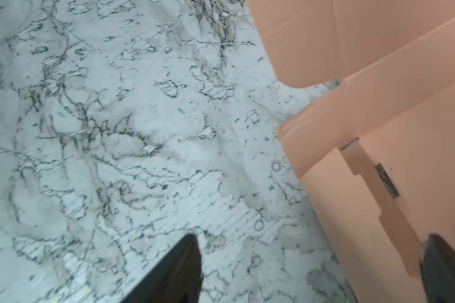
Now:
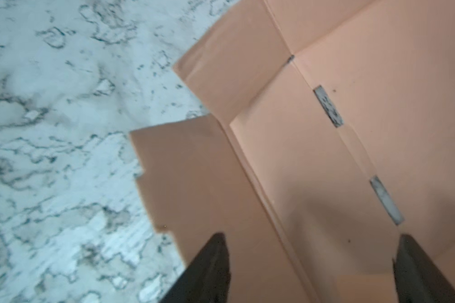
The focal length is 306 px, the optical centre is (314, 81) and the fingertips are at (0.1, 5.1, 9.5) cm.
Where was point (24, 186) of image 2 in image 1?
[140, 206]
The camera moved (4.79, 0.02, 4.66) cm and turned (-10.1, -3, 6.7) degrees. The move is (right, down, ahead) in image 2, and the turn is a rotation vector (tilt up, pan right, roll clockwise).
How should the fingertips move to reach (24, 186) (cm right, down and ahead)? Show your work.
Match in image 1: (140, 206)
Lens distortion: small
With the camera's turn undone = (140, 206) rotated by (10.1, 3, -6.7) degrees = (181, 161)
Disparity in x = 181 - 24 = 157 px
Pixels from centre = 181 - 314 = -133 px
Depth = (focal length × move right - pixels from centre × move ahead) / disparity = (306 × 4.79 - (-133) × 4.66) / 157 = (1465.74 - (-619.78)) / 157 = 2085.52 / 157 = 13.3 cm
Right of the camera ≈ -12.7 cm
Down from the camera ≈ 4.3 cm
From the fingertips = (right, down, depth) - fingertips = (-12.7, 4.3, 13.3) - (0.1, 5.1, 9.5) = (-12.8, -0.8, 3.8) cm
Would closing now pinch that exact spot? no
